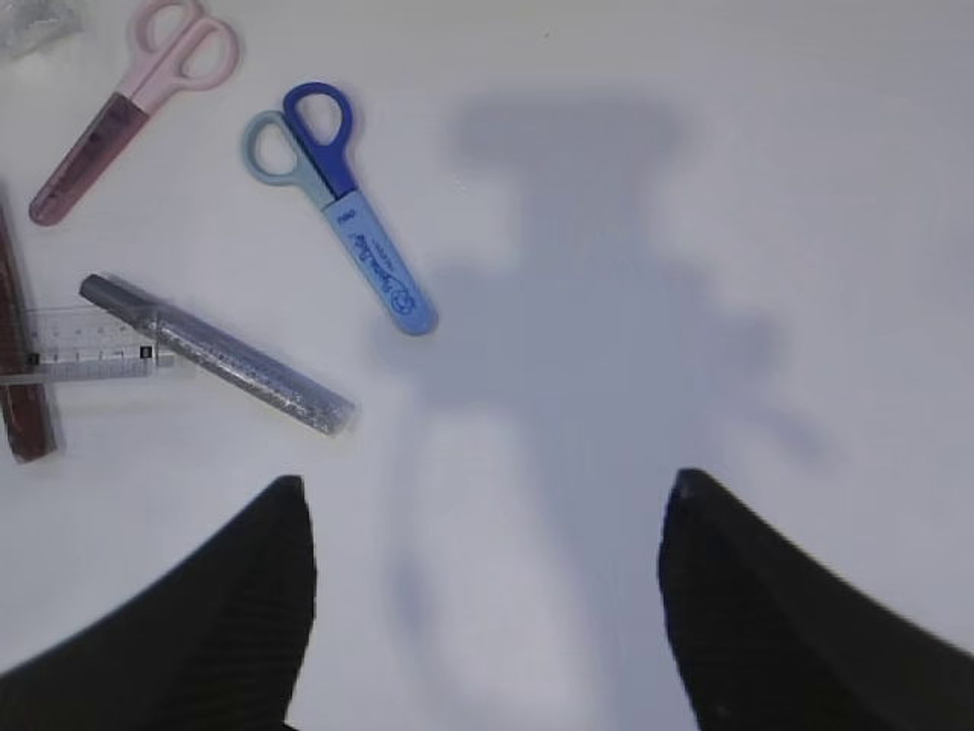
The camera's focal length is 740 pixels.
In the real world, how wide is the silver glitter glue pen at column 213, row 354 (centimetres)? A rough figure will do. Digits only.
2
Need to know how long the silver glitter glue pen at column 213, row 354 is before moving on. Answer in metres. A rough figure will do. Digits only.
0.13
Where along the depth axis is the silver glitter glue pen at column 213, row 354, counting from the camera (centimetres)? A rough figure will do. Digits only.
32
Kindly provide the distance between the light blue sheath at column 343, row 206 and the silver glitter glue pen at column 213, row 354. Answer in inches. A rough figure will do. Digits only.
3
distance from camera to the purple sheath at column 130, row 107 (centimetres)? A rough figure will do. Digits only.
34
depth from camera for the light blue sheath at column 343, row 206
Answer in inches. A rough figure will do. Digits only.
13
